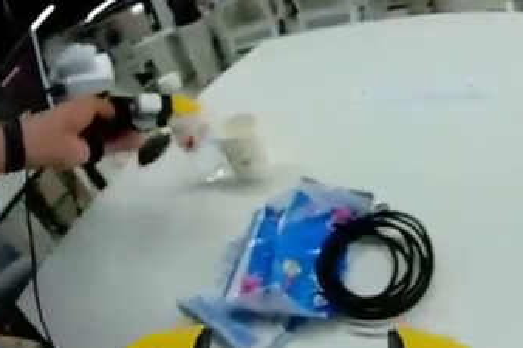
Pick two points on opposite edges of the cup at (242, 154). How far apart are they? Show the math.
Actual size ≈ 9.5 cm
Edge pixels: (232, 117), (249, 179)
Size in pixels = √((249 - 232)² + (179 - 117)²) = 64 px
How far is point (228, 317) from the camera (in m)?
0.285
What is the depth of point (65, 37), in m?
3.916
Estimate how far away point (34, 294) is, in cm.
41.5
